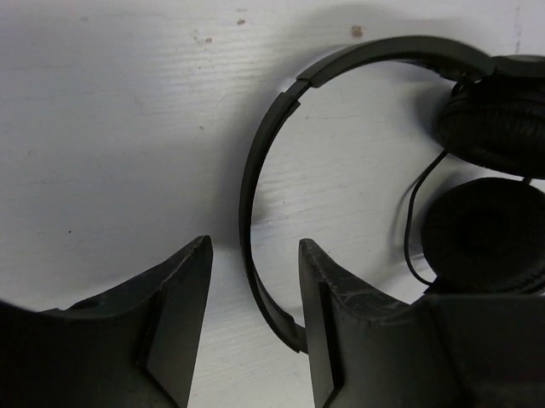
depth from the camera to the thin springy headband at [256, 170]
It's about 15 cm away.
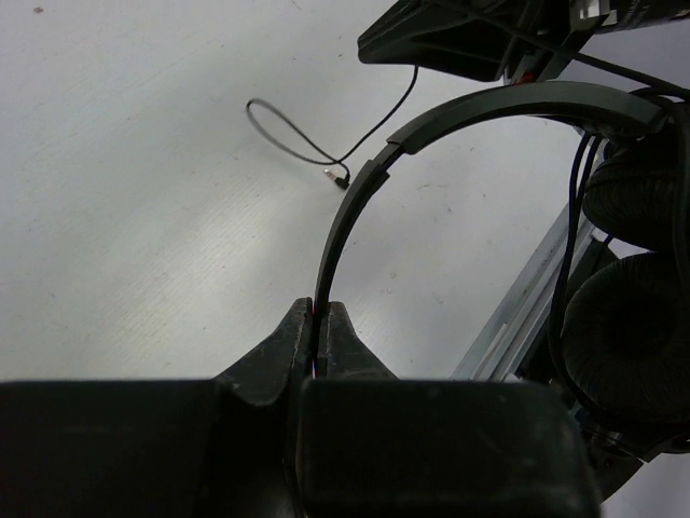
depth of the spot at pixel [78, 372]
It's about 30 cm away.
